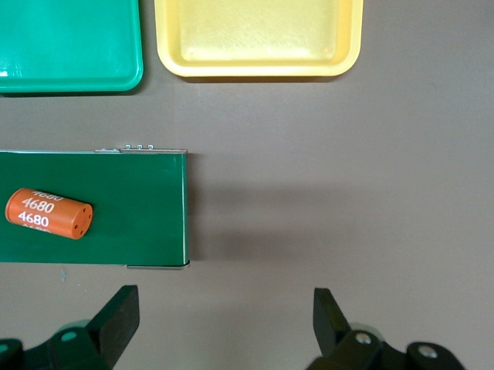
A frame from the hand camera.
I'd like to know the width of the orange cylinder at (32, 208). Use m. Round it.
Maybe 0.05 m.

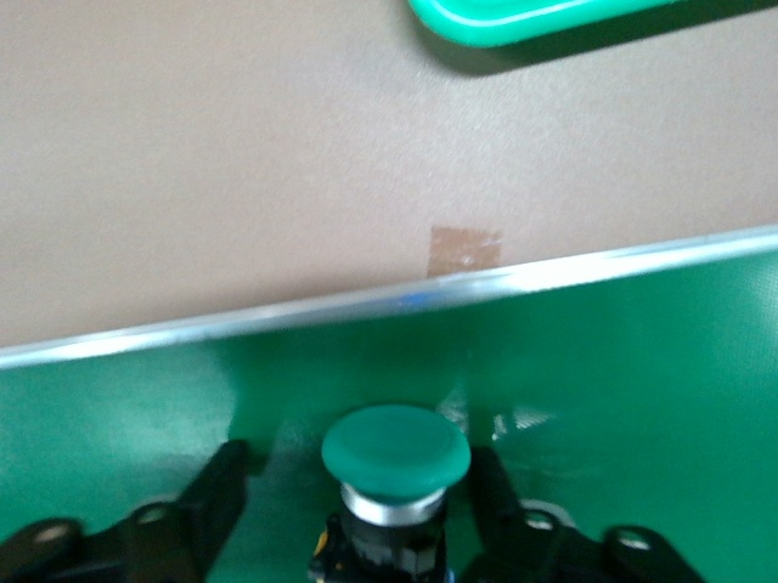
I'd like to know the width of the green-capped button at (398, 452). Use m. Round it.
Maybe 0.04 m.

